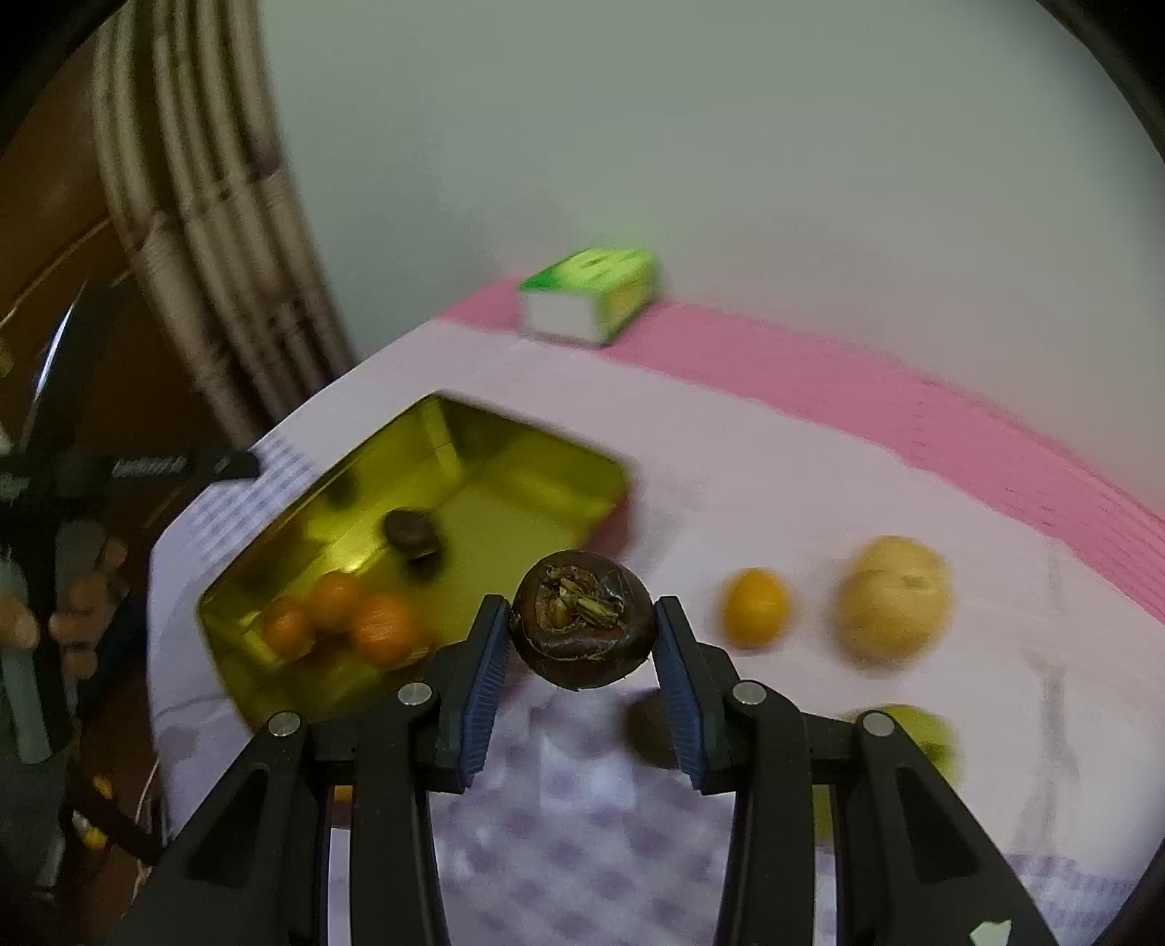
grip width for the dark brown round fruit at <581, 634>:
37 millimetres
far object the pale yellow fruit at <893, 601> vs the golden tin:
the golden tin
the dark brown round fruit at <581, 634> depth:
102 millimetres
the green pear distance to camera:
110 millimetres
